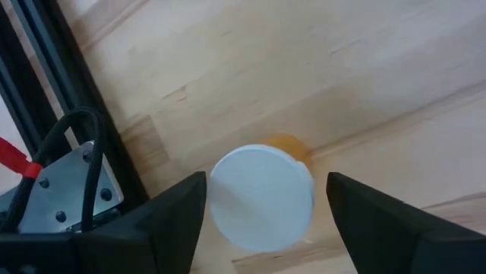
**Question:** Say the move that gets the fingers lined up with the yellow bottle. (Unit: m)
**Answer:** 0.003 metres left / 0.000 metres down.

**Question:** What's the z-distance of the yellow bottle from the camera?
a: 0.181 metres
b: 0.327 metres
c: 0.100 metres
d: 0.055 metres
**Answer:** c

